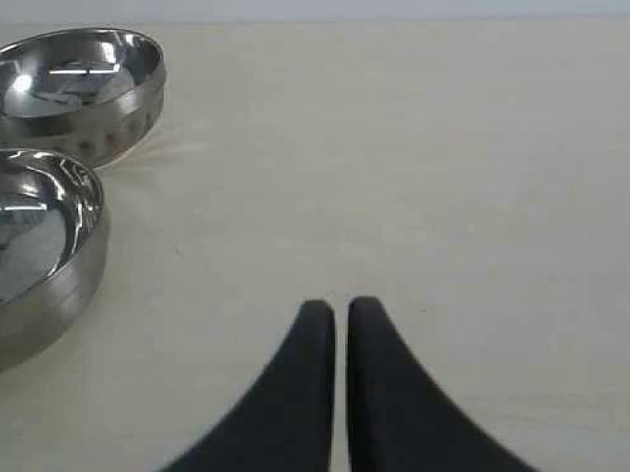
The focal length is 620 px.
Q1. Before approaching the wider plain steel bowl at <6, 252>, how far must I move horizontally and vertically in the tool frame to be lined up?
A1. 182 millimeters left, then 86 millimeters down

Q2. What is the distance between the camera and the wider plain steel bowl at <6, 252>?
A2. 343 millimeters

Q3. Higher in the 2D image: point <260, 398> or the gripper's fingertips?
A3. the gripper's fingertips

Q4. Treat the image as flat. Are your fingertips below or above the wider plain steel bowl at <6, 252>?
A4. below

